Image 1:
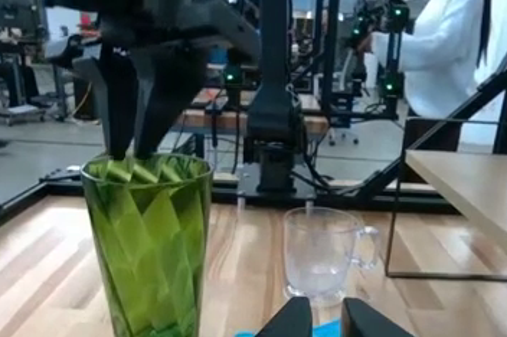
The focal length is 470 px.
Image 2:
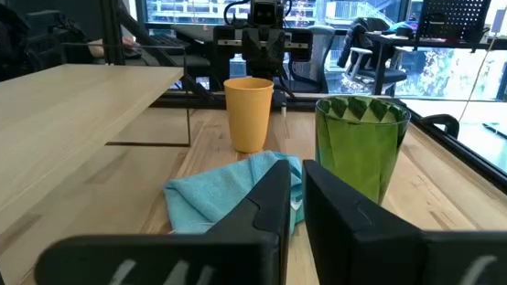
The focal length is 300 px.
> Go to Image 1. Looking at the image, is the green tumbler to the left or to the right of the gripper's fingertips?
left
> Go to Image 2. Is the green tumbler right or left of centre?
right
